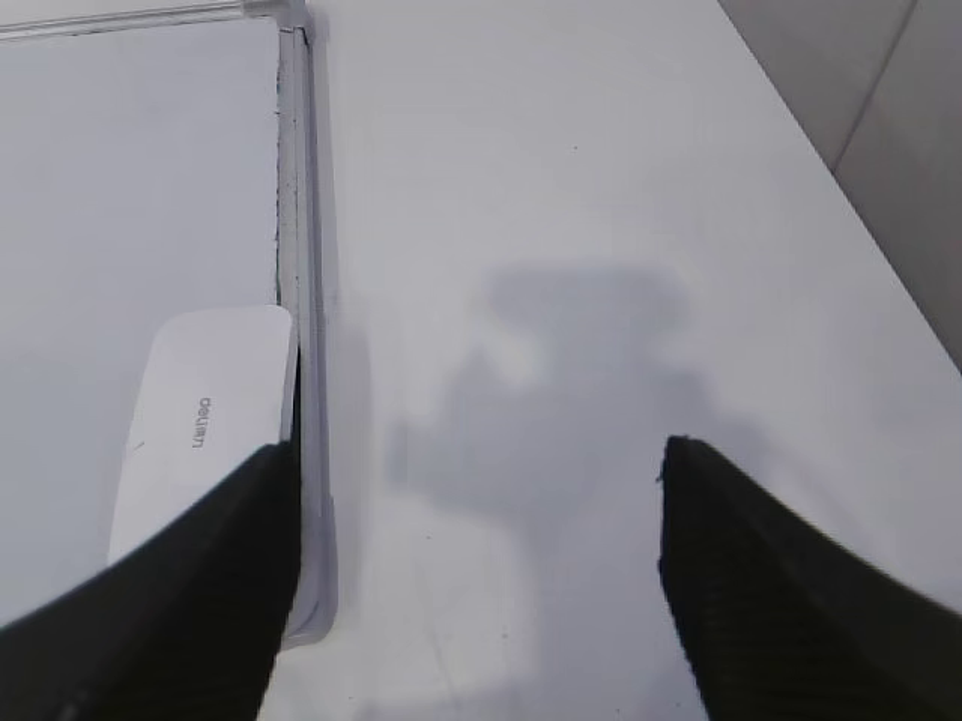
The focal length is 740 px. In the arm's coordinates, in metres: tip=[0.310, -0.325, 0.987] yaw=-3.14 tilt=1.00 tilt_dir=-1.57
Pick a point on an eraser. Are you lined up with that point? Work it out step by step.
Eraser: pixel (203, 419)
Where the gripper would land if it went straight down: (467, 675)
Error right in the image ≈ -0.106 m
Error up in the image ≈ 0.090 m
Image right, in the arm's axes = (cos(yaw), sin(yaw)) = (cos(-3.14), sin(-3.14)) = (-1.000, -0.002)
Image up, in the arm's axes = (-sin(yaw), cos(yaw)) = (0.002, -1.000)
Move = error right · image right + error up · image up = -0.106 · (-1.000, -0.002) + 0.090 · (0.002, -1.000) = (0.106, -0.090) m
Target = tip + move = (0.310, -0.325) + (0.106, -0.090) = (0.416, -0.415) m
Distance to move = √(0.106² + (-0.090)²) = 0.139 m
Lined up (within 0.02 m)? 0.139 ≥ 0.02, so no
